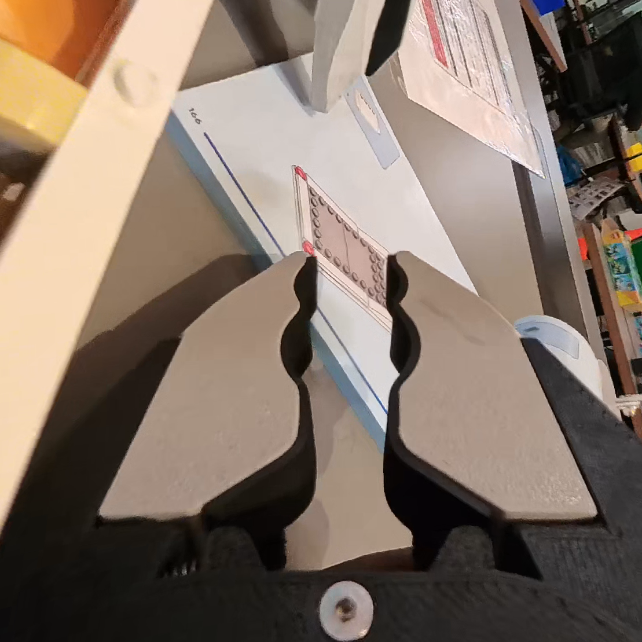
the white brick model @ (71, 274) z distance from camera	43 millimetres.
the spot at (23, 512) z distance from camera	69 millimetres.
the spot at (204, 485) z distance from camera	70 millimetres.
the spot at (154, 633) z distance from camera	52 millimetres.
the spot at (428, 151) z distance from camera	269 millimetres.
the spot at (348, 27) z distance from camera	147 millimetres.
